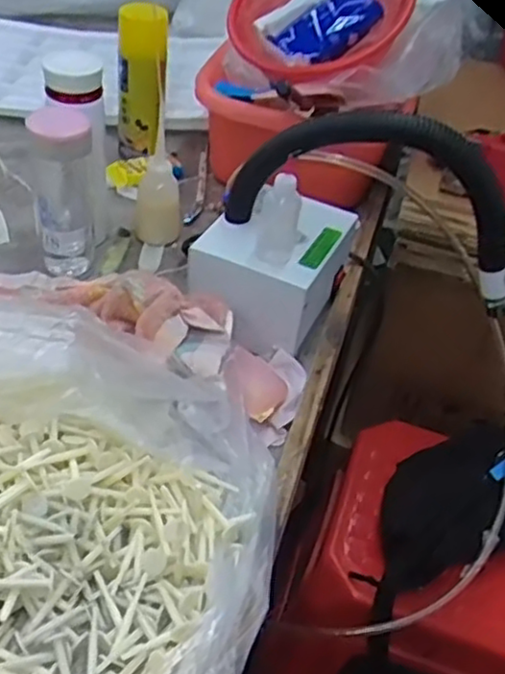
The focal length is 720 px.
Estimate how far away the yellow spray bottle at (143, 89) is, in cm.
95.7
